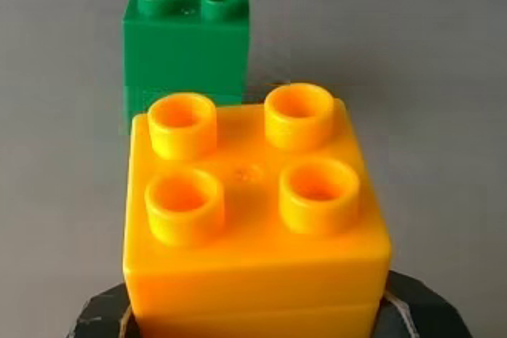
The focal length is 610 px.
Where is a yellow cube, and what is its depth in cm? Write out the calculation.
Position in the image: (254, 251)
Endpoints: (124, 257), (388, 245)
Size in the image = √((388 − 124)² + (257 − 245)²) = 264 px
True size ≈ 3.2 cm
Depth = focal length × true size ÷ size in the image = 610 × 3.2 ÷ 264 = 7.4 cm
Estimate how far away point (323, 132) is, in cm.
8.3
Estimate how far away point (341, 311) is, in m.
0.08
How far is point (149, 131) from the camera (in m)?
0.09
